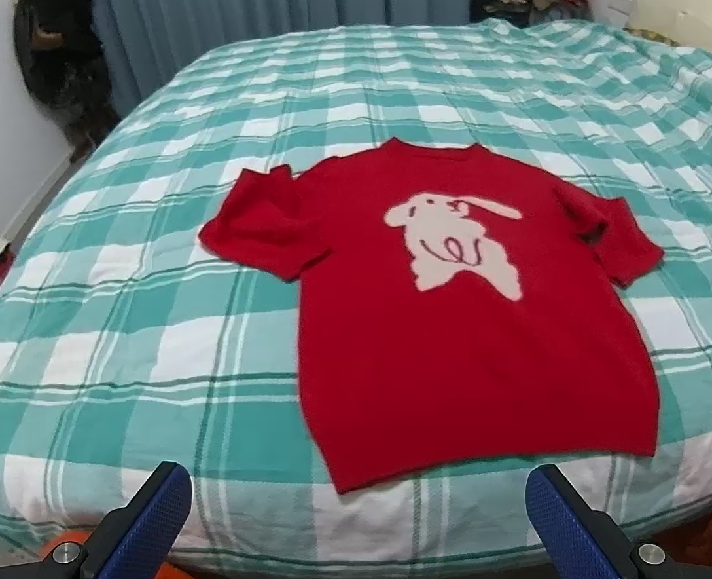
1. Where in the image can you see the red sweater?
(465,363)
2. What's the distance from my viewpoint to the pale rabbit motif? Roughly is fine. Write numbers in words.
forty-four centimetres
3. Tell me the distance from the viewpoint to the bed seen at (589,113). Roughly is fine. Write numbers in words.
seventy-five centimetres
4. which one closer to camera, pixel (103,154) or pixel (473,209)?
pixel (473,209)
